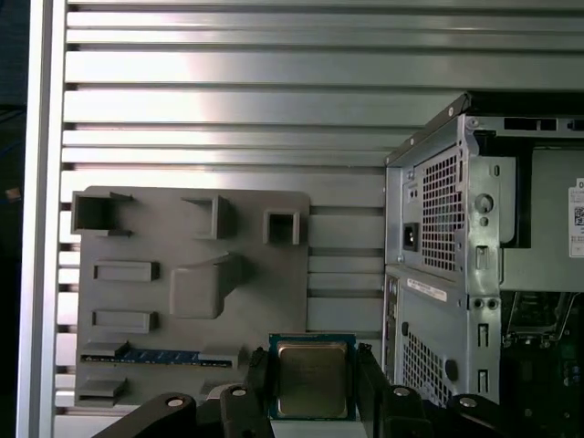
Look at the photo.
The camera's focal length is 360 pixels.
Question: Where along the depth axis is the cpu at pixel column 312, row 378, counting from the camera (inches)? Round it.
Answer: 6

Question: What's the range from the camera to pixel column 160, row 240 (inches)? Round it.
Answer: 13

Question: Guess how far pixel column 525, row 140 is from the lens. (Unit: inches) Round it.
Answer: 7

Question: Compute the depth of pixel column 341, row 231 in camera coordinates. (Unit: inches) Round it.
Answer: 14

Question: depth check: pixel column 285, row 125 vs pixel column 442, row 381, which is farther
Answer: pixel column 285, row 125

